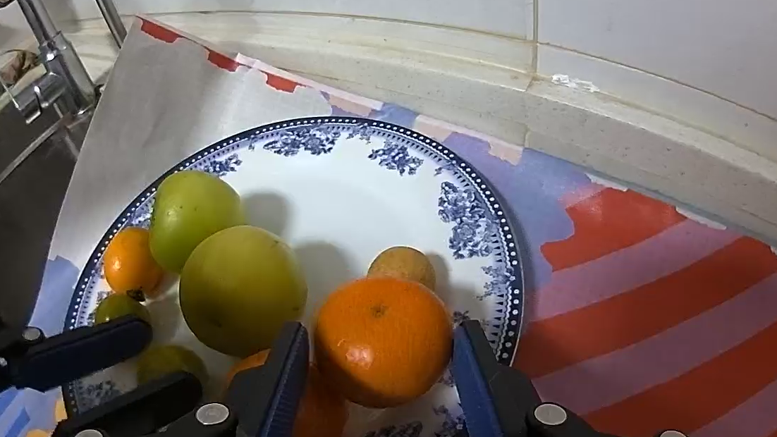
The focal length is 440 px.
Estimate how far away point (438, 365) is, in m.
0.11
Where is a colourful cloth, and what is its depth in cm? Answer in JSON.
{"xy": [692, 294], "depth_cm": 14.7}
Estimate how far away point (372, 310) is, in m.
0.12
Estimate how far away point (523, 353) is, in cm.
15.1
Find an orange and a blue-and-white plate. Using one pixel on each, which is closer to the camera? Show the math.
Orange: pixel (385, 340), depth: about 11.0 cm
Blue-and-white plate: pixel (473, 224), depth: about 18.3 cm
Depths: 11.0 < 18.3
Closer to the camera: orange
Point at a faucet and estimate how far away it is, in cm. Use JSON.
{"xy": [43, 13], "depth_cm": 34.2}
